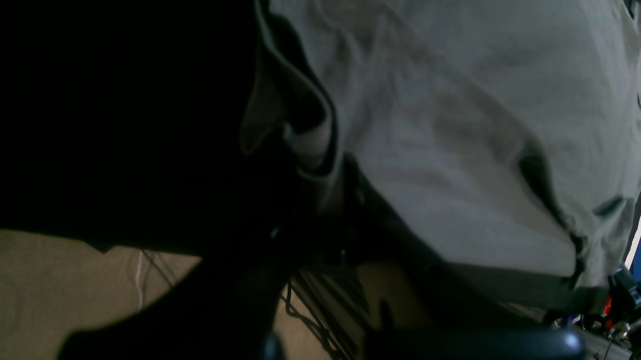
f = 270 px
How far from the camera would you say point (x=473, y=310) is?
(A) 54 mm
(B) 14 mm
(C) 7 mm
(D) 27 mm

(A) 54 mm

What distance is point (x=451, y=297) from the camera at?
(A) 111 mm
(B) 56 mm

(B) 56 mm

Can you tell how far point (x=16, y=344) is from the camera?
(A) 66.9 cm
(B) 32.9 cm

(A) 66.9 cm

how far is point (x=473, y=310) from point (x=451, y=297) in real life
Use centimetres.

0.4 cm

